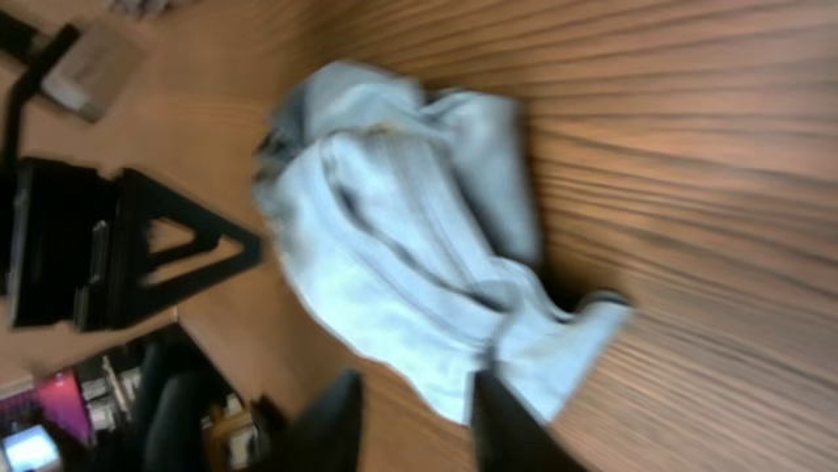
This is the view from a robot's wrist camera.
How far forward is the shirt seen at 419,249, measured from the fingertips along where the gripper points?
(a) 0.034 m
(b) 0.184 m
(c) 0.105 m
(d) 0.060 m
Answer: (c) 0.105 m
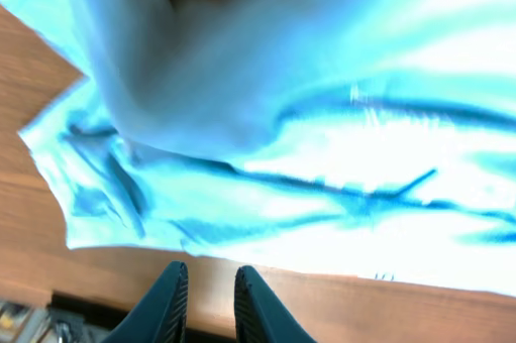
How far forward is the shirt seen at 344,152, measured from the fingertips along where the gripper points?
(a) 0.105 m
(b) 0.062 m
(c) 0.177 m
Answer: (a) 0.105 m
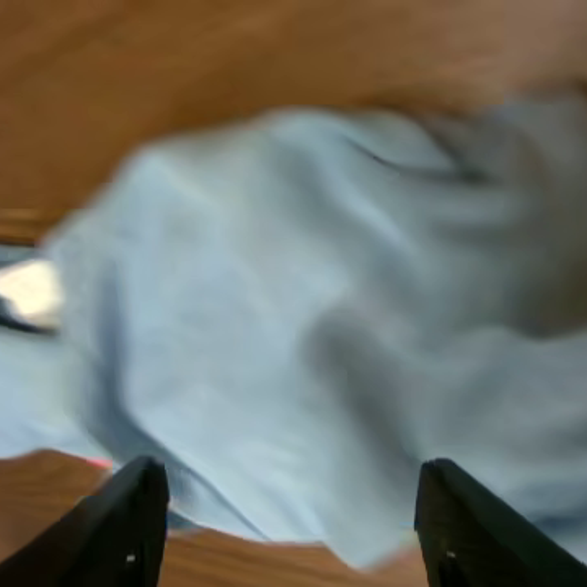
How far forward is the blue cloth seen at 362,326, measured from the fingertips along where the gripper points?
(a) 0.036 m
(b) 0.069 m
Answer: (b) 0.069 m
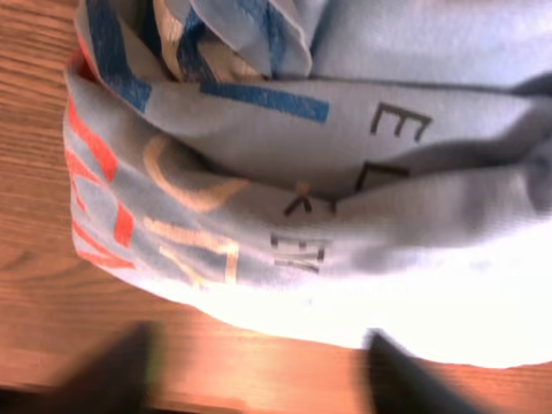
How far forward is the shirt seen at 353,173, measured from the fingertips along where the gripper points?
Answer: 0.022 m
